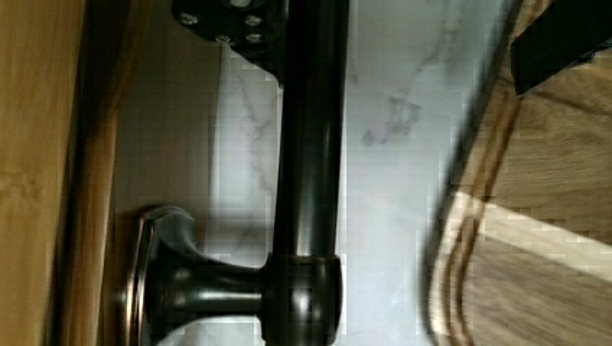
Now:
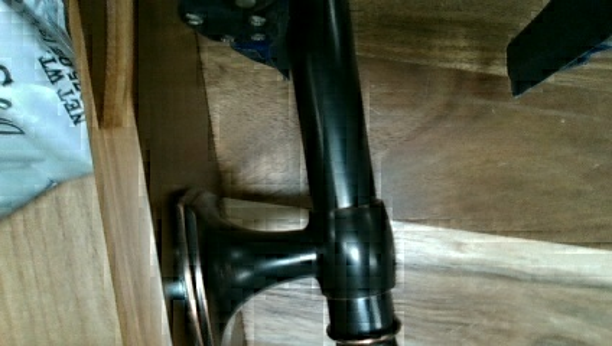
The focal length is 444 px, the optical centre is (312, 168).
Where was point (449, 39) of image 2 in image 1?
out of view
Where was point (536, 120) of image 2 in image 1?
out of view
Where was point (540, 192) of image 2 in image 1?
out of view
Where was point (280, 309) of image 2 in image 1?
out of view
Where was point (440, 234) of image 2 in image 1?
out of view
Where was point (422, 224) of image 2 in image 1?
out of view
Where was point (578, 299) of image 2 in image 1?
out of view
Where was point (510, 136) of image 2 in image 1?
out of view
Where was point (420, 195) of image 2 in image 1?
out of view
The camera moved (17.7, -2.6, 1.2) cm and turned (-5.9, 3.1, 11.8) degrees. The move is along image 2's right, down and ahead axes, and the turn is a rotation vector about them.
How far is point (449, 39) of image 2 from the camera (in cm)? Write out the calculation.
Same point in image 1: out of view, so can't triangulate
Estimated depth ≈ 20.3 cm
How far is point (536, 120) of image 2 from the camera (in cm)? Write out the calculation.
Same point in image 1: out of view, so can't triangulate
Estimated depth ≈ 20.5 cm
